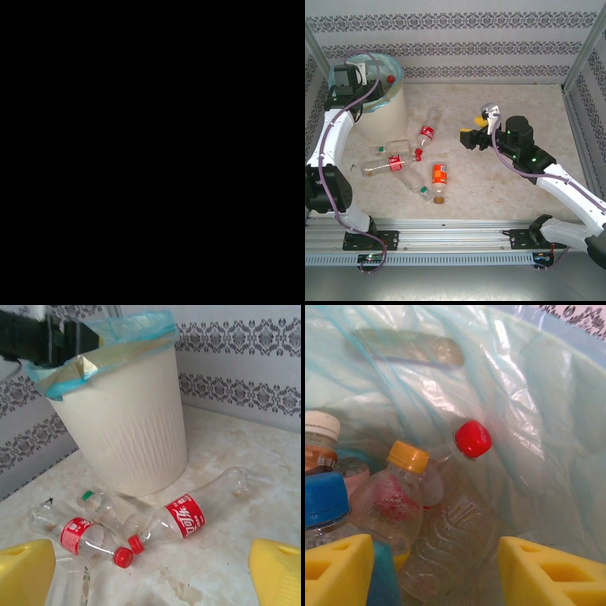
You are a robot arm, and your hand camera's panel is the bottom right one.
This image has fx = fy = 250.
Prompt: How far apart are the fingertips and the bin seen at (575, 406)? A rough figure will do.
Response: Approximately 5in.

